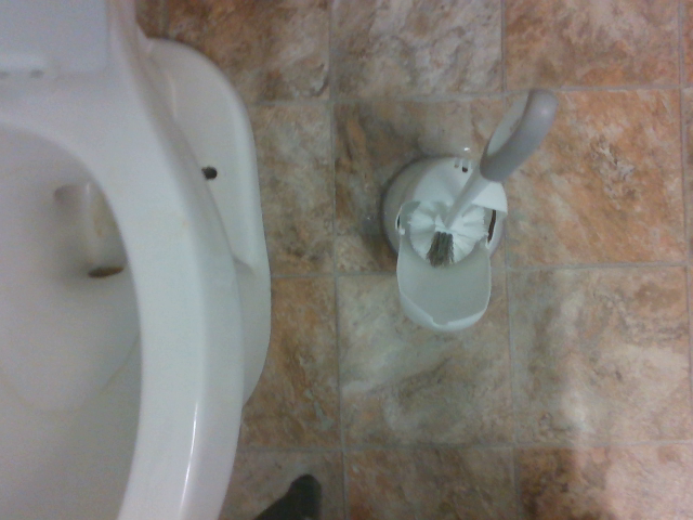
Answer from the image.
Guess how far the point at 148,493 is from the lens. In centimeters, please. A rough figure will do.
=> ~38 cm
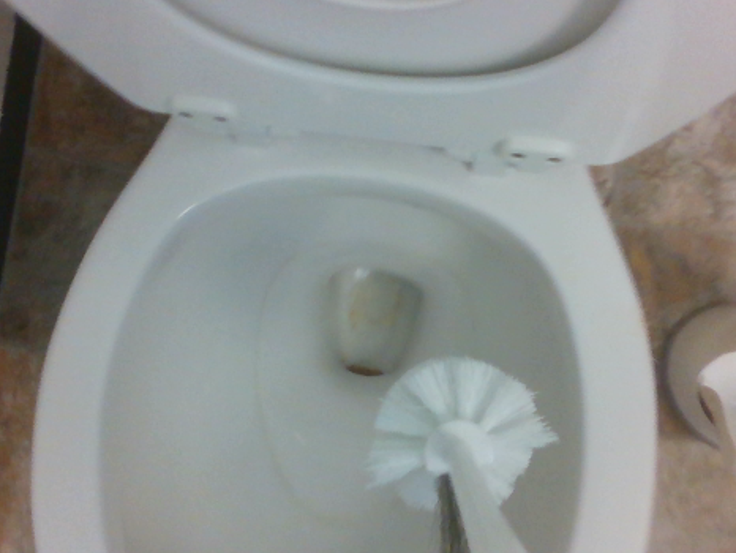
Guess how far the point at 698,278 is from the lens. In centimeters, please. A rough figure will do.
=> ~92 cm
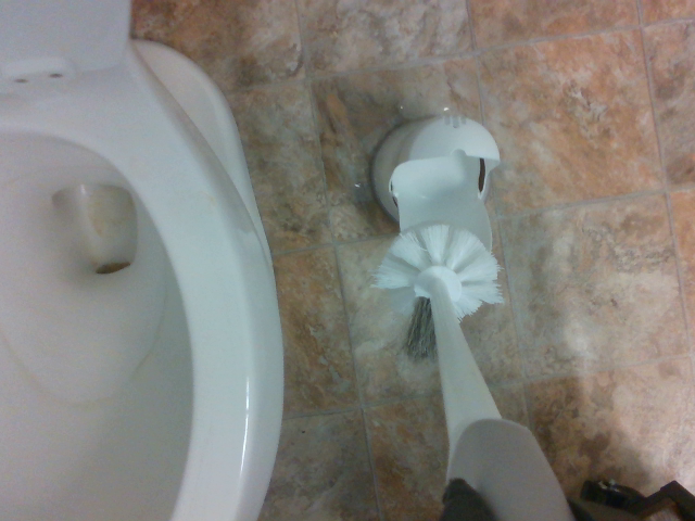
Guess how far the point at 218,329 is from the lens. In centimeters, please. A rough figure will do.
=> ~40 cm
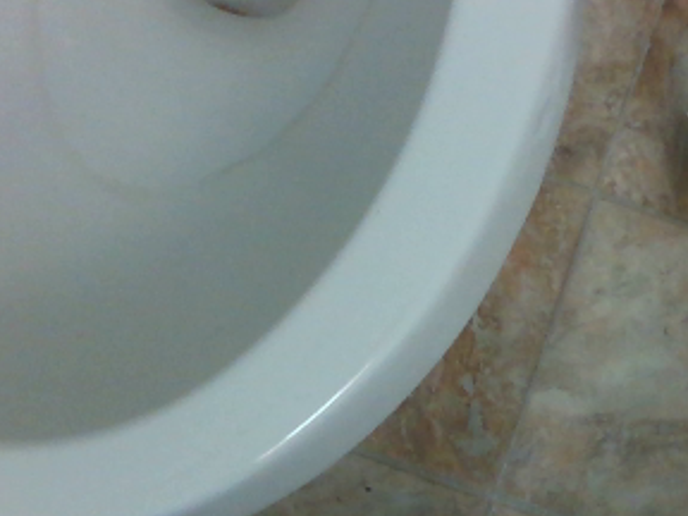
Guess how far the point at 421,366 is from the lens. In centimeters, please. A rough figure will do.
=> ~52 cm
